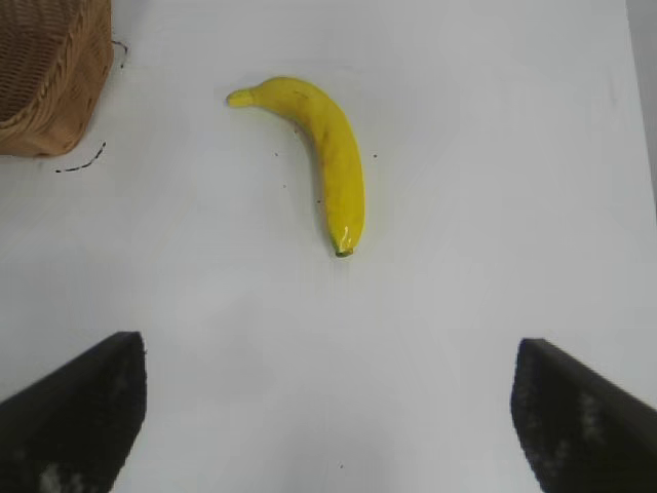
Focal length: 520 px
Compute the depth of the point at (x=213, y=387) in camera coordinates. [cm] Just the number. 38.4
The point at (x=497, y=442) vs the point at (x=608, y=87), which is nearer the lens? point at (x=497, y=442)
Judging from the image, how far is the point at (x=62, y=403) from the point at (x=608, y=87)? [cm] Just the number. 53.5
